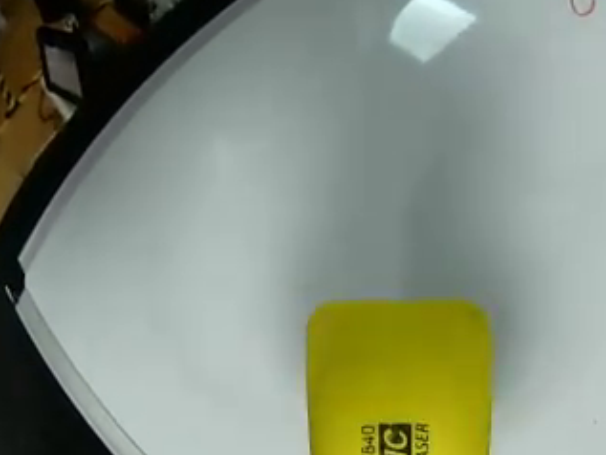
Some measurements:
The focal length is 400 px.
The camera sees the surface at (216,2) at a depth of 0.24 metres.
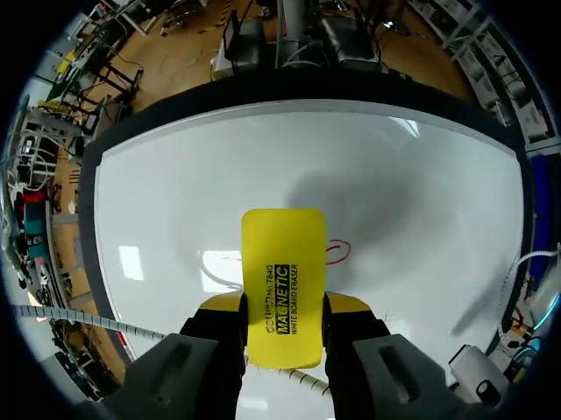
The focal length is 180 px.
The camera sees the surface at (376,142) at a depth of 0.16 metres.
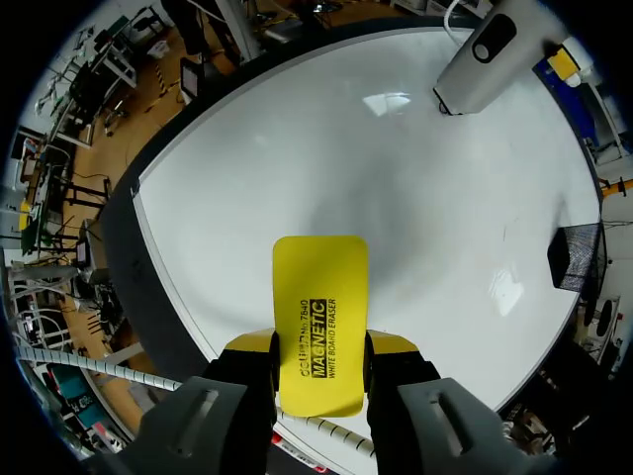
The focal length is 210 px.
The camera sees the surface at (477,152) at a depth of 0.17 metres.
